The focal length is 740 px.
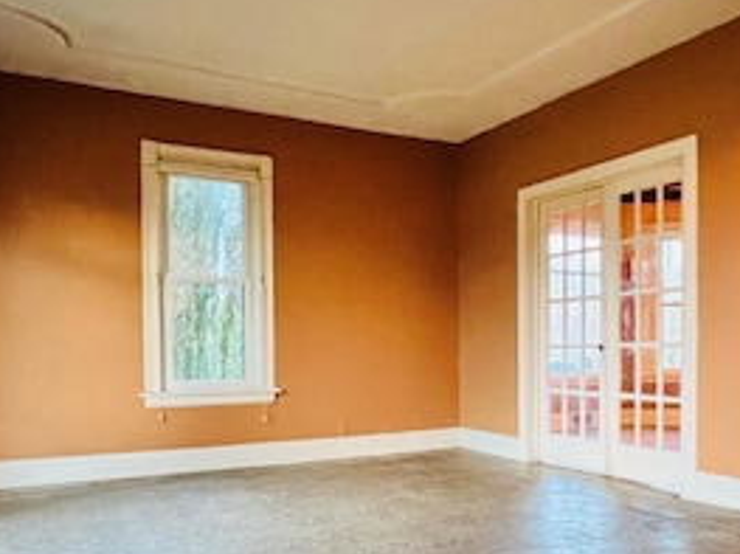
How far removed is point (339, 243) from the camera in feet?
19.4

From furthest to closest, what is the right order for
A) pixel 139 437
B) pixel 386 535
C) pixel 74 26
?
pixel 139 437 → pixel 74 26 → pixel 386 535

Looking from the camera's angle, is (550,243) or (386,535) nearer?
(386,535)

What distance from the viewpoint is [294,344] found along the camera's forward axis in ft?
18.6

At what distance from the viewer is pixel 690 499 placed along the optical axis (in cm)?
400

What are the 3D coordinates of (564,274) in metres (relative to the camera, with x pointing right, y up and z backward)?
(1.46, -0.01, -5.43)

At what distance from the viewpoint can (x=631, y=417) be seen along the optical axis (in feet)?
15.5

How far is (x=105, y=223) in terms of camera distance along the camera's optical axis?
521 cm

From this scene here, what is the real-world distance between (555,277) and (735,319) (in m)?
1.72

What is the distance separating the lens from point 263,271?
5614 mm

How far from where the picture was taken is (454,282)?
6349mm

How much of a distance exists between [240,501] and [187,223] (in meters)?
2.16

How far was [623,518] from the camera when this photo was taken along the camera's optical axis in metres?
3.63

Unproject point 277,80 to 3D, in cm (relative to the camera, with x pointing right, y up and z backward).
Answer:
(-58, 125, -513)

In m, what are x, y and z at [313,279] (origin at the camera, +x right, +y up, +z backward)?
(-0.40, -0.06, -5.80)

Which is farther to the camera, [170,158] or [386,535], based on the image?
[170,158]

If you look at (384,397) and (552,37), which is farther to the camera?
(384,397)

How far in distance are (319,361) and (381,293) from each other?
0.76m

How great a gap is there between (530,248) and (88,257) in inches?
123

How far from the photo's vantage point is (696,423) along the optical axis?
4.05 m

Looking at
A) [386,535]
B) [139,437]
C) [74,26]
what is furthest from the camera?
[139,437]

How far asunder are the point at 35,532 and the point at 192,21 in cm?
277

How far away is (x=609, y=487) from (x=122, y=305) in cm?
345
